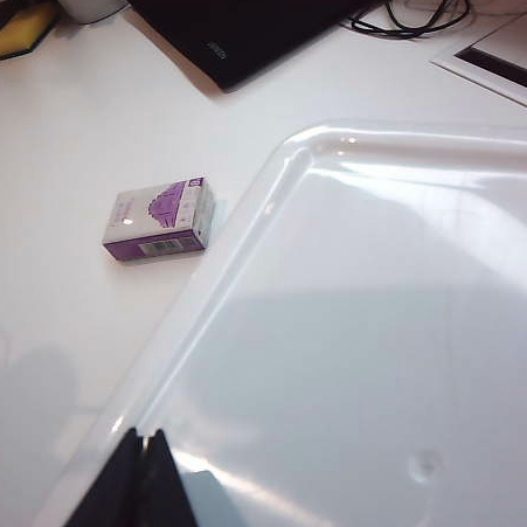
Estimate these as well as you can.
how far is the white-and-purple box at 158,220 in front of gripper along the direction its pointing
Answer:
Around 0.272 m
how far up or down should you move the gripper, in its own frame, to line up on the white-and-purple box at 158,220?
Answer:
Down by 0.103 m
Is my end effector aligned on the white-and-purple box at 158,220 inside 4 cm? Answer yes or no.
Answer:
No
